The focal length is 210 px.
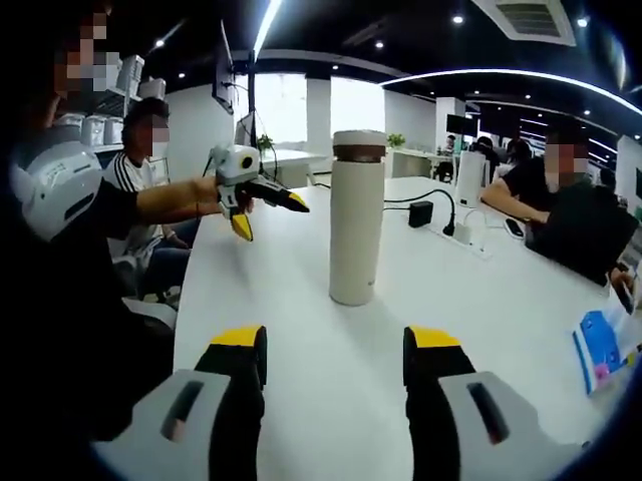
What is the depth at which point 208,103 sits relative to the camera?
128.51 inches

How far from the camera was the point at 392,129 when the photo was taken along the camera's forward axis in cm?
535.0

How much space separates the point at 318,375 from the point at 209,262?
0.320 metres

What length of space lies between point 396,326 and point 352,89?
5818 millimetres

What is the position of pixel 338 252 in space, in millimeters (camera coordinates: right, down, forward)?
(7, 23, 260)

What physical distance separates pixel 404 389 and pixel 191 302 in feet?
1.068

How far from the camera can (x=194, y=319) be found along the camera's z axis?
24.2 cm

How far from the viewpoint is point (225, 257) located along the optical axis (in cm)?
40.1

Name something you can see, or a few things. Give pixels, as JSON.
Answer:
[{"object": "blue booklet", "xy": [602, 350]}]

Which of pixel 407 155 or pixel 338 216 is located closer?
pixel 338 216

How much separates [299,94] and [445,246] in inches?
198.27

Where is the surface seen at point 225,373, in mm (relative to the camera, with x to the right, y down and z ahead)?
(-42, 55, 61)

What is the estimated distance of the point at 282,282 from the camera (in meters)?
0.337

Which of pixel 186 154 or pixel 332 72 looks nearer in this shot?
pixel 186 154

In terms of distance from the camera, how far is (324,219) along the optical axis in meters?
0.579

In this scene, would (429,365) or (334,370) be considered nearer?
(429,365)

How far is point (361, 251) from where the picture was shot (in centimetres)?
25.0

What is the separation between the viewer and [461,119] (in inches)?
115.14
